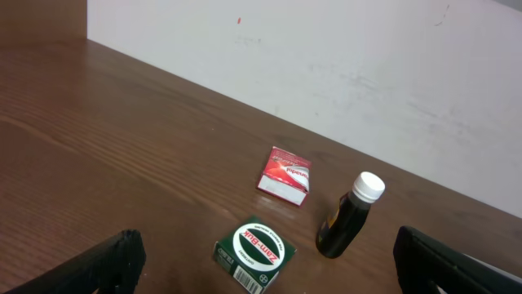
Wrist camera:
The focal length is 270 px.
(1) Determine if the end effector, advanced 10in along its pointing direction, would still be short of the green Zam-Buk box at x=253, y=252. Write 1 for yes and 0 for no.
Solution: 0
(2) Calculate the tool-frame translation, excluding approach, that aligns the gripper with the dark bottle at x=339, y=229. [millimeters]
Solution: The in-plane displacement from the gripper axis to the dark bottle at x=339, y=229 amounts to 87mm to the right and 144mm down.
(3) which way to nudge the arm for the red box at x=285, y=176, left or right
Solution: The red box at x=285, y=176 lies to the gripper's right.
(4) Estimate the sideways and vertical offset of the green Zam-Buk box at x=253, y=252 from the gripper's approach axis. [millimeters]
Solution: Aligning the claw with the green Zam-Buk box at x=253, y=252 in gripper coordinates takes 10mm to the left and 133mm down.
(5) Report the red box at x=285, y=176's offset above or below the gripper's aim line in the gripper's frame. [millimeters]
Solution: The up/down move of the end effector in its own frame that lines it up with the red box at x=285, y=176 is 128mm down.
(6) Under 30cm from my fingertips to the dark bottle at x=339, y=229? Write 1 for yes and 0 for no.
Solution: 1
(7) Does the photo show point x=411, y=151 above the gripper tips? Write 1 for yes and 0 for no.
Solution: 1.
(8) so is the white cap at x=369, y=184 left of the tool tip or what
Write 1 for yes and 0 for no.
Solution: 0
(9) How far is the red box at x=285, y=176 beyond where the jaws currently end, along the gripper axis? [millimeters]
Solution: Counting only the direction the gripper points, the red box at x=285, y=176 is ahead of the jaw tips by 246mm.
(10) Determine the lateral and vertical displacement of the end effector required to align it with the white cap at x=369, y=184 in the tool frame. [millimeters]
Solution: The sideways and vertical offset from the gripper's axis to the white cap at x=369, y=184 is 111mm to the right and 85mm down.
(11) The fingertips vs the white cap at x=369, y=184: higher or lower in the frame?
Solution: The fingertips are lower in the frame.
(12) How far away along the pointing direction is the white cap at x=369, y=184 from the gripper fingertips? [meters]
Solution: The fingertips would come level with the white cap at x=369, y=184 after a forward move of 0.161m.
